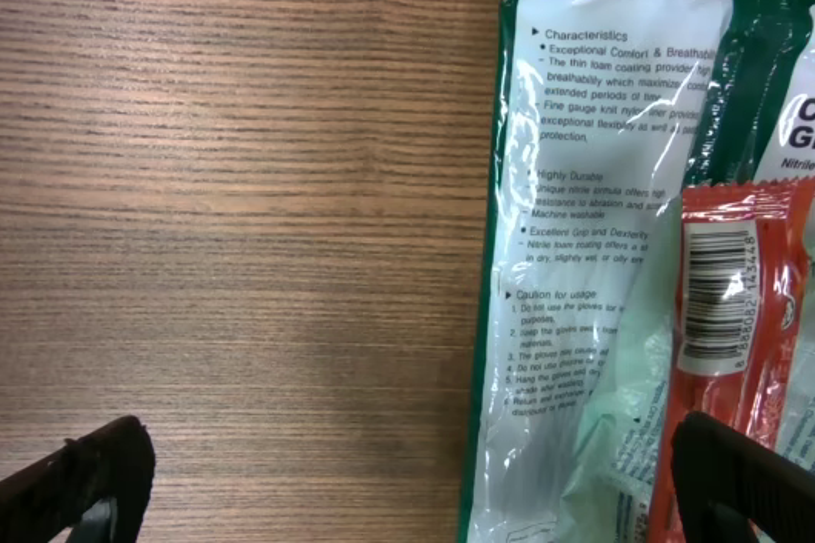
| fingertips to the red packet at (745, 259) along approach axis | 0.8 in |
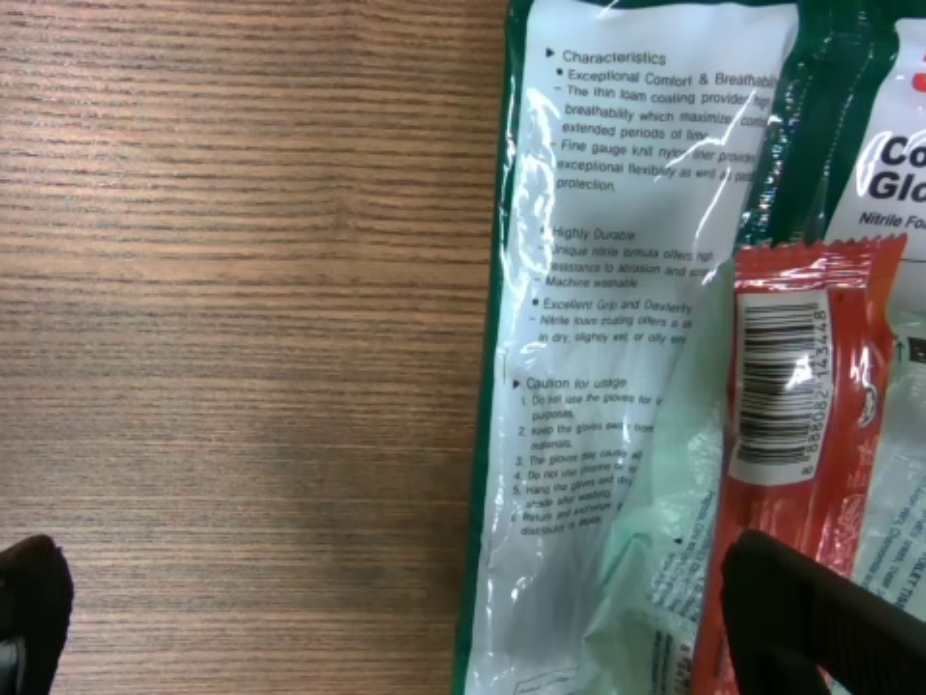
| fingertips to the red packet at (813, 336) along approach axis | 0.8 in |
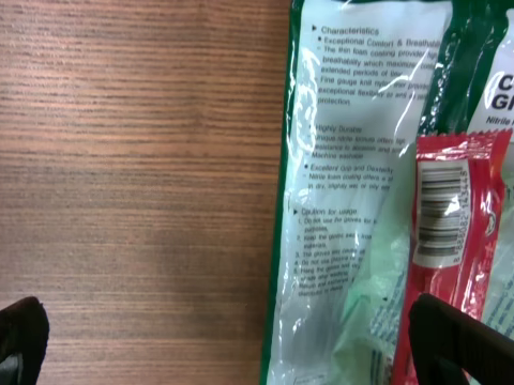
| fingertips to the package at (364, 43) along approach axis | 2.5 in |
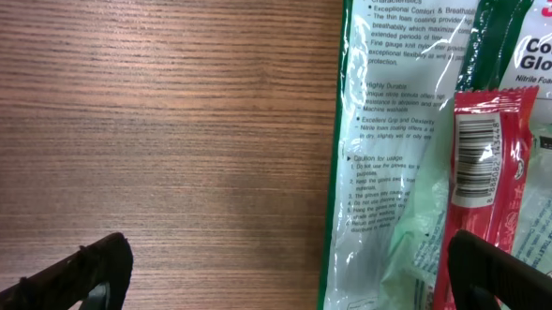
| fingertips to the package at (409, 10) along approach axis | 2.5 in |
